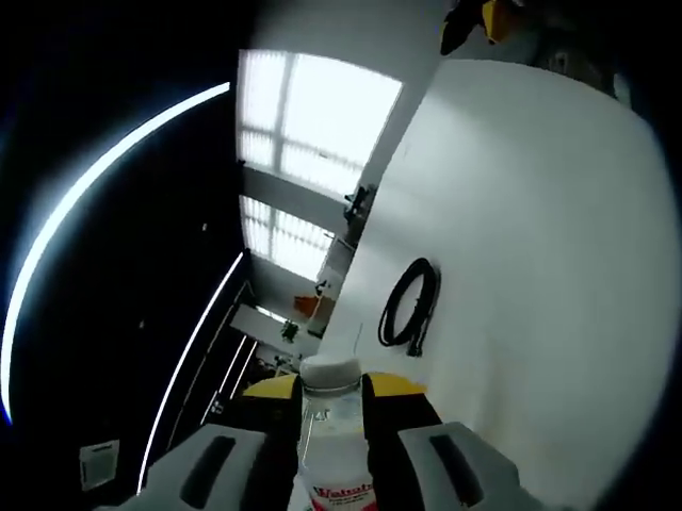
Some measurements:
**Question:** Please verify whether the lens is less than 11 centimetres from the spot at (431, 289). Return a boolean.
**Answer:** false

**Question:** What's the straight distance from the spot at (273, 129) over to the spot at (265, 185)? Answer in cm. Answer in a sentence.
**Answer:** The actual distance between the spot at (273, 129) and the spot at (265, 185) is close to 109.8 centimetres.

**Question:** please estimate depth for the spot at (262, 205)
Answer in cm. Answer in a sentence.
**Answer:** In this image, the depth of the spot at (262, 205) is roughly 401.6 centimetres.

